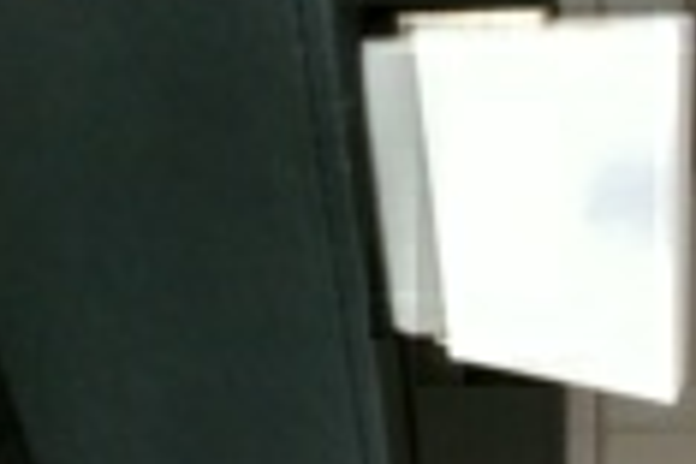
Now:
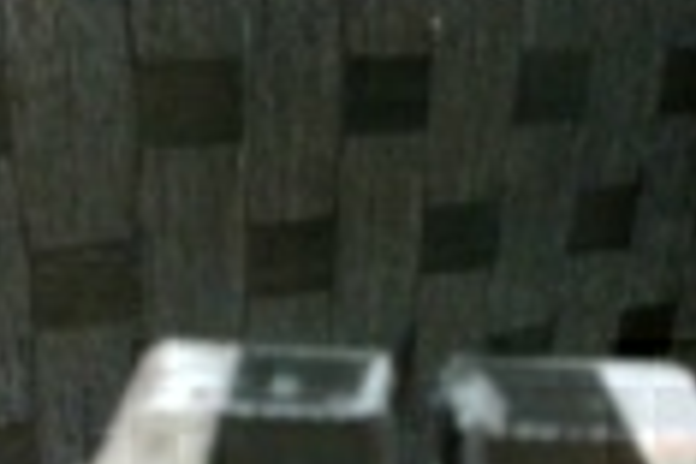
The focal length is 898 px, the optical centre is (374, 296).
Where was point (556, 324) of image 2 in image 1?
out of view
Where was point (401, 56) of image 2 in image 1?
out of view
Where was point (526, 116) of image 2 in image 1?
out of view
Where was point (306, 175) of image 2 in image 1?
out of view
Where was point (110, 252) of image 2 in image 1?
out of view
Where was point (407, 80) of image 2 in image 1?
out of view
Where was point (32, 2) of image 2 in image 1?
out of view
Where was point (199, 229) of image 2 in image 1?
out of view
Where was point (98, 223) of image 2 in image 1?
out of view
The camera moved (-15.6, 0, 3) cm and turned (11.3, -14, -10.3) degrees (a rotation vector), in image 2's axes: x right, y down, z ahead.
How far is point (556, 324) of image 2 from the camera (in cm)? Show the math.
Same point in image 1: out of view, so can't triangulate
Estimated depth: about 40.0 cm
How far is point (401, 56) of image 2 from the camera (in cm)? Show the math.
Same point in image 1: out of view, so can't triangulate
Estimated depth: about 32.5 cm
